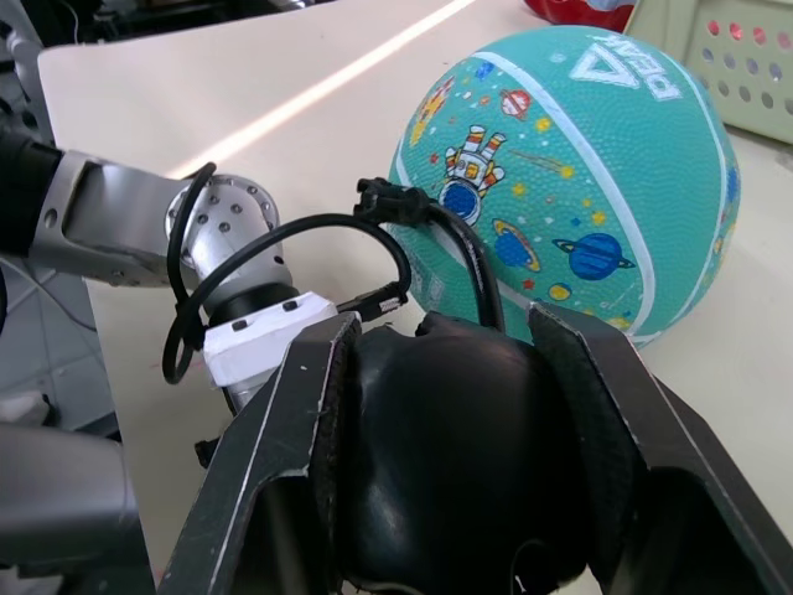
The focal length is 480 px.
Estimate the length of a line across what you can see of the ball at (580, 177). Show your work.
Physical size ≈ 15.3 cm
Edge pixels: (482, 50), (685, 313)
Size in pixels = √((685 - 482)² + (313 - 50)²) = 332 px
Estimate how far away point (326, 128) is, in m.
0.467
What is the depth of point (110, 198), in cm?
23.9
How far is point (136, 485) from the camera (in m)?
0.246
